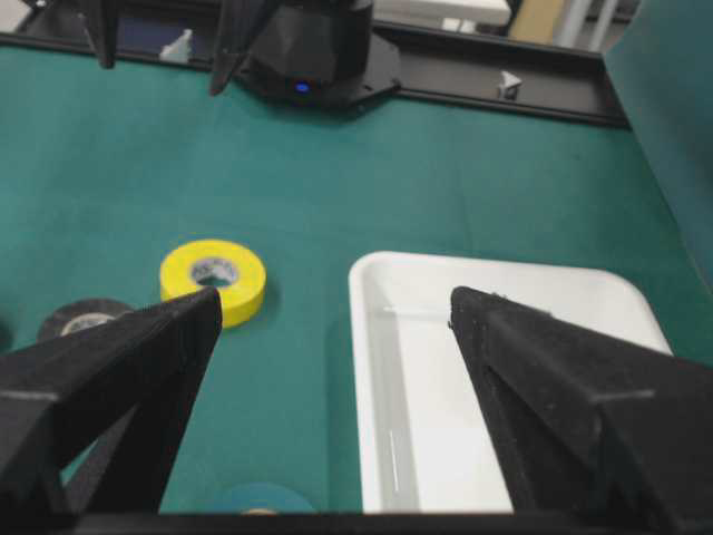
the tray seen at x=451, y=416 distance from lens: 18.4 in
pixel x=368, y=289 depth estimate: 19.8 in
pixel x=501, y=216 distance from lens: 25.5 in
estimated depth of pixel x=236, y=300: 18.9 in
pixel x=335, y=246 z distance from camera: 22.7 in
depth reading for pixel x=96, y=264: 20.3 in
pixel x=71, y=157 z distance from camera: 23.9 in
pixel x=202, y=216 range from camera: 22.7 in
